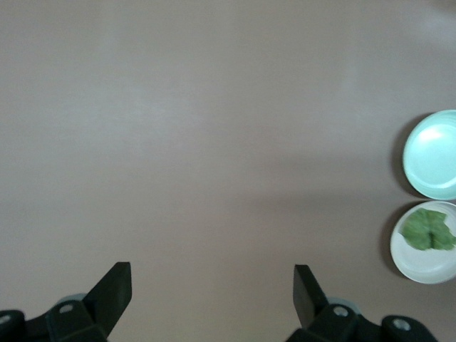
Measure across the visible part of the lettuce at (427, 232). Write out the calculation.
Actual size ≈ 9.4 cm
Endpoints: (427, 209), (428, 248)
Apparent size = √((428 - 427)² + (248 - 209)²) = 39 px
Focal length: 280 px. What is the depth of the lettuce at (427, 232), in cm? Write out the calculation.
Depth = focal length × actual size / apparent size = 280 × 9.4 / 39 = 67.5 cm
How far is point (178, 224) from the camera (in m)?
0.63
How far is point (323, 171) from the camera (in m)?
0.63
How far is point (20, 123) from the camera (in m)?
0.59
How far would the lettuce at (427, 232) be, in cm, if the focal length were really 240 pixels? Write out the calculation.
Depth = focal length × actual size / apparent size = 240 × 9.4 / 39 = 57.8 cm
